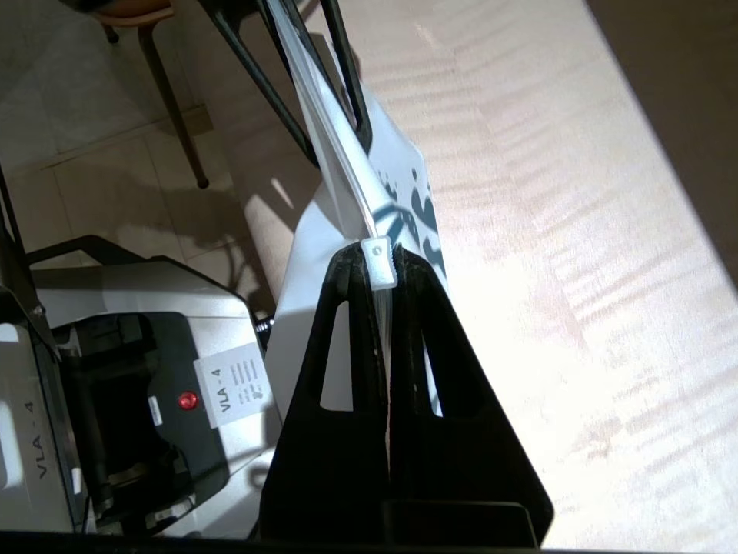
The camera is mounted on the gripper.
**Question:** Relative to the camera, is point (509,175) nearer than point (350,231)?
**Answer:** no

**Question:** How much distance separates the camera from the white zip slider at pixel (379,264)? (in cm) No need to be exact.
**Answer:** roughly 11 centimetres

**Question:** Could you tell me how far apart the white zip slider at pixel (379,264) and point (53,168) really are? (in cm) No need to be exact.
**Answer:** roughly 116 centimetres

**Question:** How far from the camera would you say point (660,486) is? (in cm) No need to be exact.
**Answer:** roughly 23 centimetres

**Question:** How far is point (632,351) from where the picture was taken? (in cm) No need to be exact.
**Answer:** roughly 24 centimetres

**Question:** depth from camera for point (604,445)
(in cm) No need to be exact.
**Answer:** roughly 23 centimetres

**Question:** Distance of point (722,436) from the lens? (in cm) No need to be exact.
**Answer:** roughly 24 centimetres

